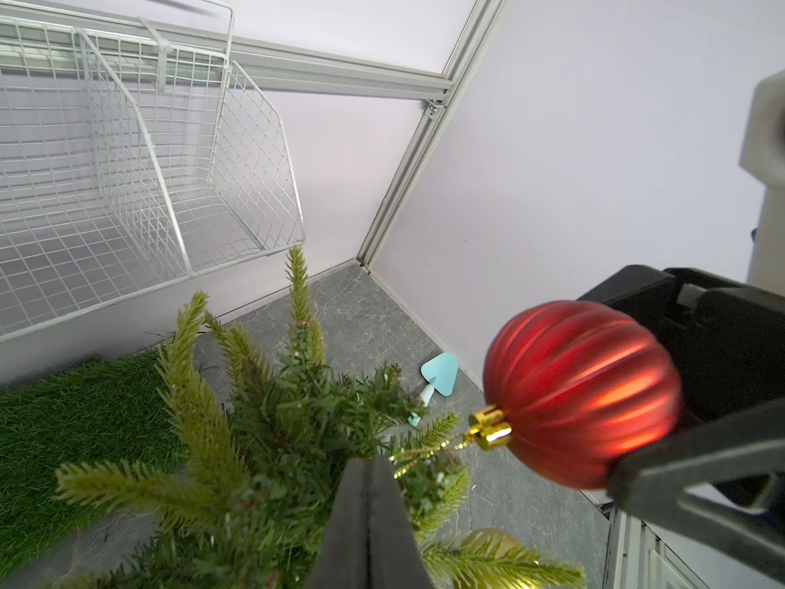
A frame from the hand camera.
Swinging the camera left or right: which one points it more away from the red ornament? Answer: Left.
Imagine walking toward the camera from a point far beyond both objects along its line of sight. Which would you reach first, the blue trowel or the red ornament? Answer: The blue trowel.
